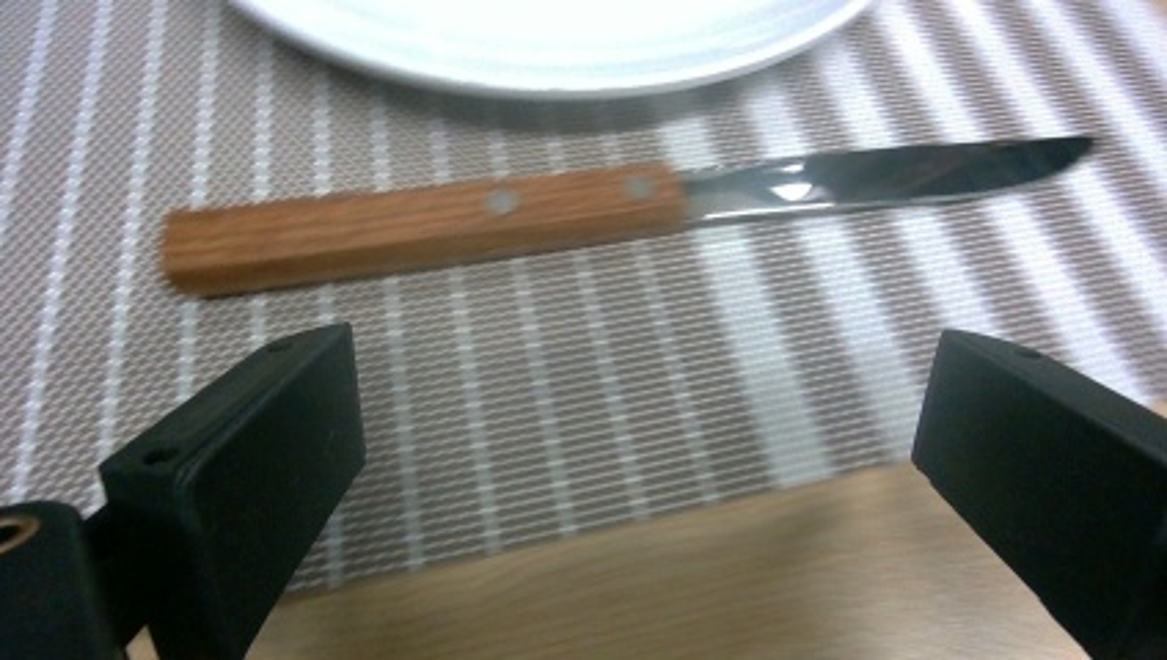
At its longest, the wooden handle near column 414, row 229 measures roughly 10 centimeters.
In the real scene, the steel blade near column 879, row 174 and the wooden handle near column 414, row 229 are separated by 10 centimeters, point to point.
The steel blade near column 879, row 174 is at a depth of 13 centimeters.
